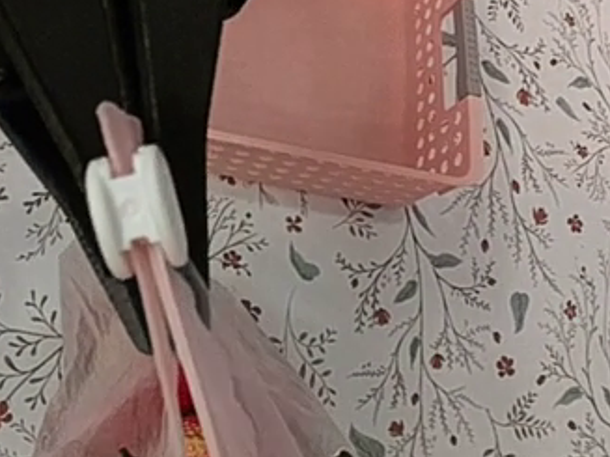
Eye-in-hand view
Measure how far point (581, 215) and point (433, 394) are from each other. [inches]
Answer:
8
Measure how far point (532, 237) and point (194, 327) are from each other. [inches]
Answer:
18
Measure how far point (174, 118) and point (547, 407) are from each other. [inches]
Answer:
18
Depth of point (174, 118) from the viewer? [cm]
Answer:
9
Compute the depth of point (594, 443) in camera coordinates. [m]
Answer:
0.47
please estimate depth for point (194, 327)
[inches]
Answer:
4
